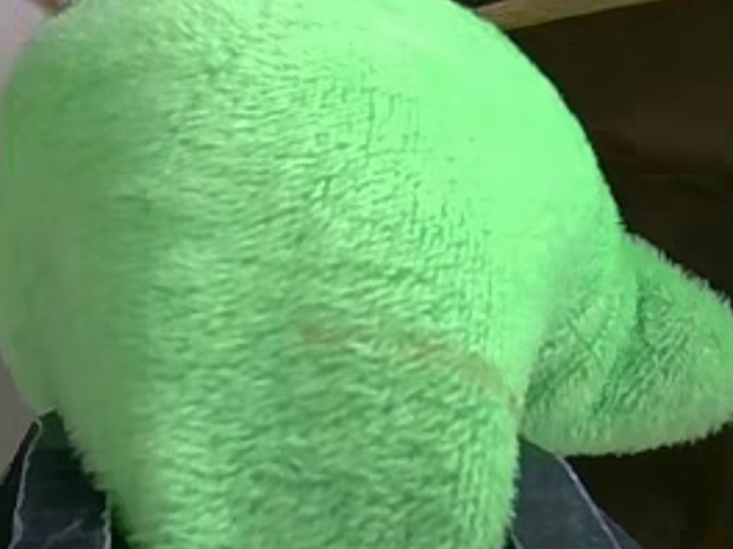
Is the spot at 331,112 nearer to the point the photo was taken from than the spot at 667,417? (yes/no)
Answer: yes
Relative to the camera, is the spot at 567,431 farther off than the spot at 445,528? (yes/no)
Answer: yes
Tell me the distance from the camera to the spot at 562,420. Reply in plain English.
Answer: Roughly 9.8 cm from the viewpoint.
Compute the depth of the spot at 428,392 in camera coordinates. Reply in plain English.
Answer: It's about 6.9 cm away.
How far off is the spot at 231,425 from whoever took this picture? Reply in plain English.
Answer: 6.7 cm or so.
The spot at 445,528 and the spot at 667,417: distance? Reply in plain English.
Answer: It's about 5.2 cm.
